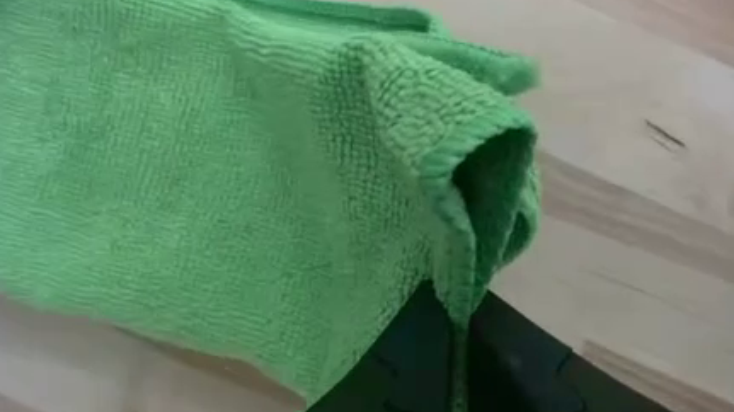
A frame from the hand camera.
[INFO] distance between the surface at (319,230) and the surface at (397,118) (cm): 6
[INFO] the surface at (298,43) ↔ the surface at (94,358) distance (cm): 11
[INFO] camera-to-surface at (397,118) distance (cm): 11
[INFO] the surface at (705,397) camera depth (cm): 15
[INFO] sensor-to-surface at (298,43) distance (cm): 15
